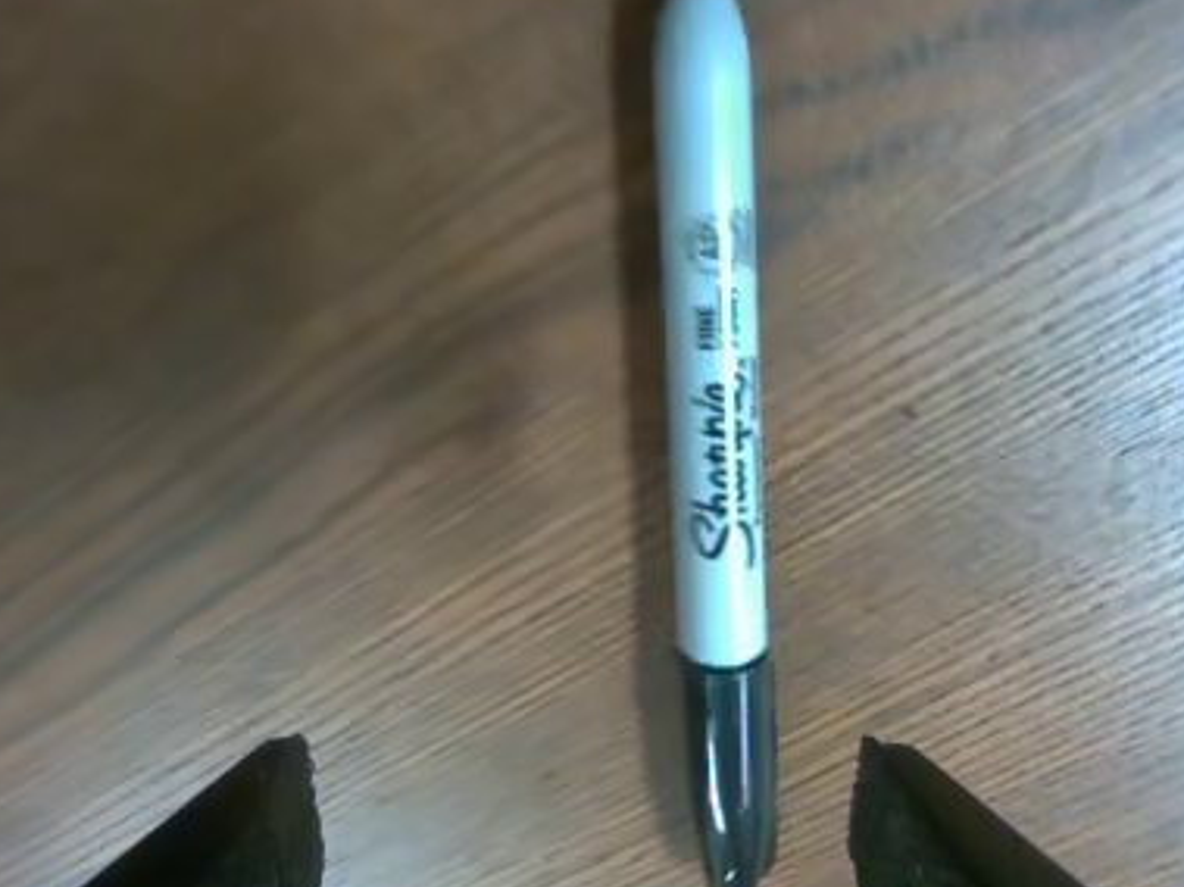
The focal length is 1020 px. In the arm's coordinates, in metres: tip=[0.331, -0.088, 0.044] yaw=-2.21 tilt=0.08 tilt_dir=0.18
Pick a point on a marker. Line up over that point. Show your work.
Marker: at (701, 32)
Where the gripper would land: (613, 517)
Offset right in the picture ≈ 0.009 m
Offset up in the picture ≈ 0.067 m
Picture right, in the arm's axes = (cos(yaw), sin(yaw)) = (cos(-2.21), sin(-2.21)) = (-0.597, -0.803)
Picture up, in the arm's axes = (-sin(yaw), cos(yaw)) = (0.803, -0.597)
Move = offset right × picture right + offset up × picture up = 0.009 × (-0.597, -0.803) + 0.067 × (0.803, -0.597) = (0.048, -0.047) m
Goal = tip + move = (0.331, -0.088) + (0.048, -0.047) = (0.379, -0.135) m
Distance to move = √(0.048² + (-0.047)²) = 0.067 m
Lined up before the move (within 0.02 m)? 0.067 ≥ 0.02, so no
